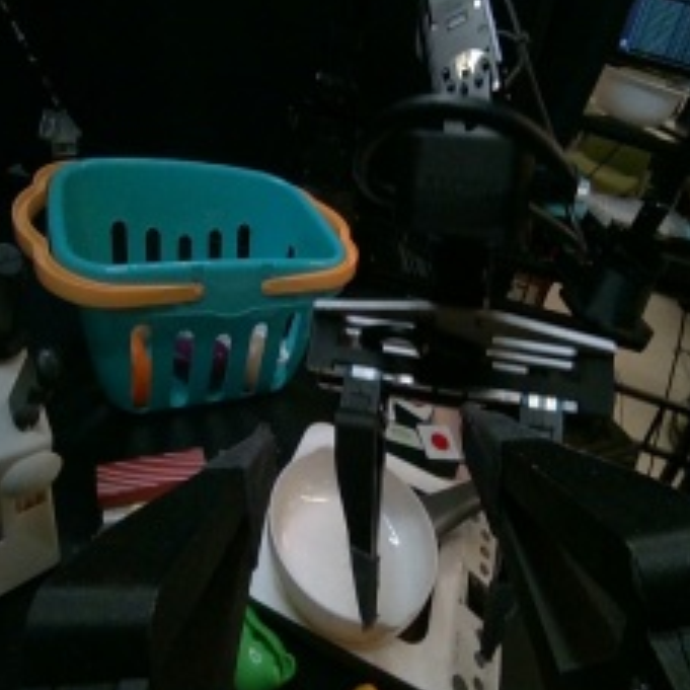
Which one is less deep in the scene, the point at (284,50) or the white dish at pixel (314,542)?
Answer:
white dish at pixel (314,542)
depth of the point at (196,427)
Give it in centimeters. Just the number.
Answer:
40.4
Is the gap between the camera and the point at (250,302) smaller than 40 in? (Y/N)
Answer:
Y.
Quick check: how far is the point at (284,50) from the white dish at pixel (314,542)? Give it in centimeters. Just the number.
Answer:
52.8
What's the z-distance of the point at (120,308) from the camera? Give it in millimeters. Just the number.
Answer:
320
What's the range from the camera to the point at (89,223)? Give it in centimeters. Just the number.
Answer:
42.7
